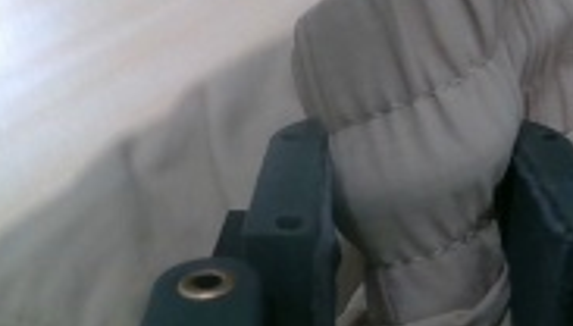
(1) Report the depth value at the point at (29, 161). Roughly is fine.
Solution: 0.23 meters
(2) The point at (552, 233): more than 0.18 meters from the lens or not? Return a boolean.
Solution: False
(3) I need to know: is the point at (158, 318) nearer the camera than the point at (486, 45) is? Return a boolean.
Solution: True
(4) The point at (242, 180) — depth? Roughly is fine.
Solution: 0.23 meters
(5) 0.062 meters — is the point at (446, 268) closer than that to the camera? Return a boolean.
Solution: False
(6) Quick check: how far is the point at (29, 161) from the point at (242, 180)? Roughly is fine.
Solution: 0.07 meters
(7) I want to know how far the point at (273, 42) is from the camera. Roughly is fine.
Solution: 0.28 meters
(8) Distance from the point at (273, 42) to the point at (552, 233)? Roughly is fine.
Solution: 0.21 meters
